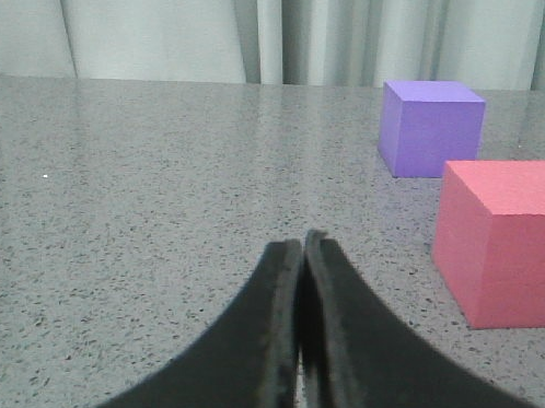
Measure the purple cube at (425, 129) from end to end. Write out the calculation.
Physical size ≈ 8.0 cm
Endpoints: (380, 129), (480, 129)
Apparent size = 480 - 380 = 100 px
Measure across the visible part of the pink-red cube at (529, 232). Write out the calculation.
Physical size ≈ 8.1 cm
Endpoints: (529, 161), (529, 326)
Apparent size = 326 - 161 = 165 px
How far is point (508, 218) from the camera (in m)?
0.23
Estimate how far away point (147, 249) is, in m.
0.30
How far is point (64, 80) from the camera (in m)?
0.62
